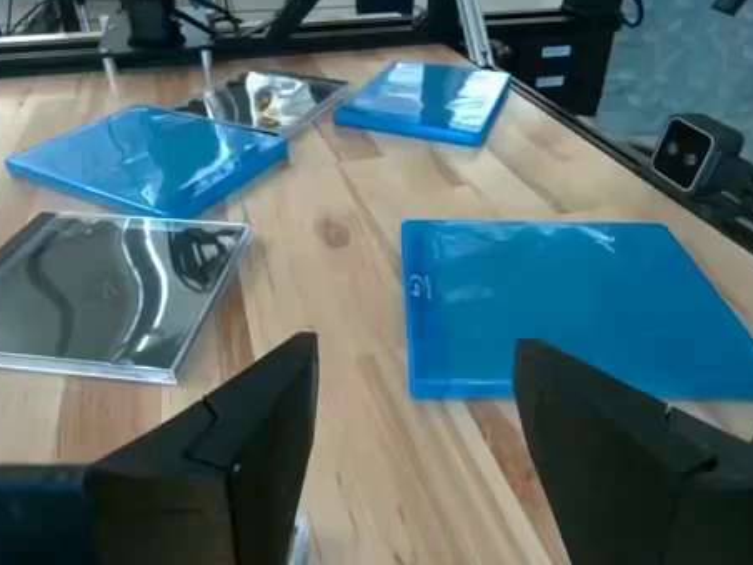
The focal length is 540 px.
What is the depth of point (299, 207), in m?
0.376
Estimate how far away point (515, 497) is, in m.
0.207
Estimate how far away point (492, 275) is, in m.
0.304
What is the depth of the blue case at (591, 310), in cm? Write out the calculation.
True span ≈ 17.5 cm
Opposite edges: (406, 309), (729, 311)
Span in the image = √((729 - 406)² + (311 - 309)²) = 323 px
Distance = focal length × true span / span in the image = 540 × 17.5 / 323 = 29.3 cm
